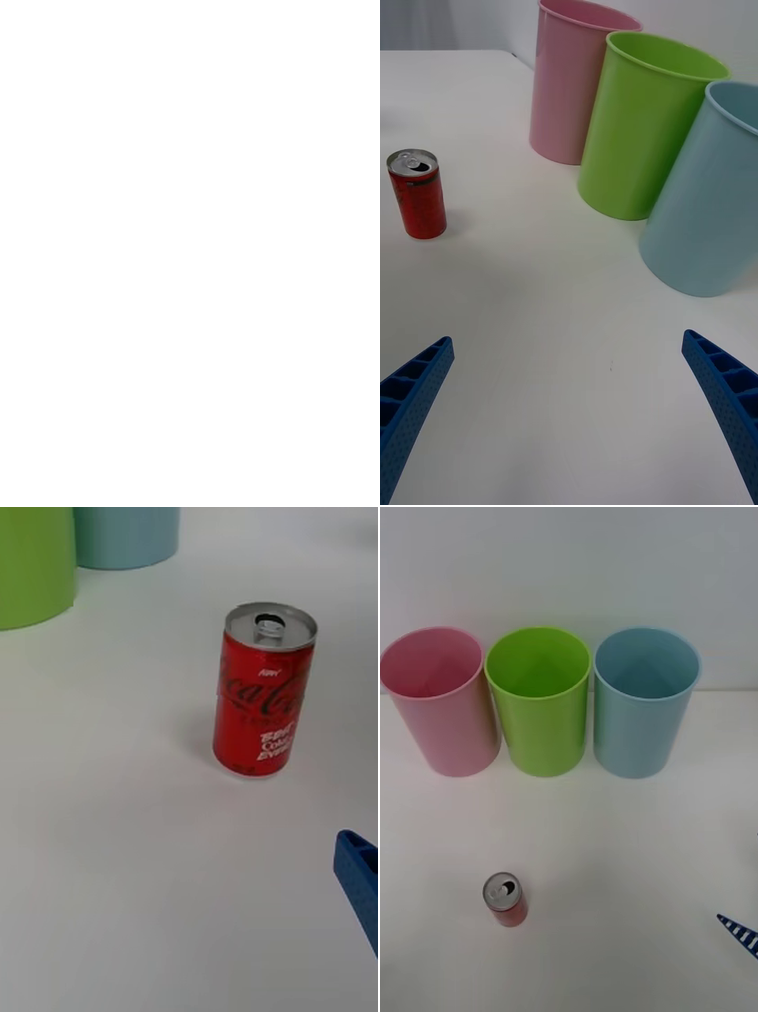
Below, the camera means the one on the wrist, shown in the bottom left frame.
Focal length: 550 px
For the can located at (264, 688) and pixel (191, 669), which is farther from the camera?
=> pixel (191, 669)
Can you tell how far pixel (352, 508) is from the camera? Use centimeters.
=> 73.0
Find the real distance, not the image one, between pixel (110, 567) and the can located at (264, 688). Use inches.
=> 13.4
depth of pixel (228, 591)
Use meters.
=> 0.552
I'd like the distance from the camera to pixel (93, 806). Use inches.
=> 13.4
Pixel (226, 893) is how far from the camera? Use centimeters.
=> 30.0
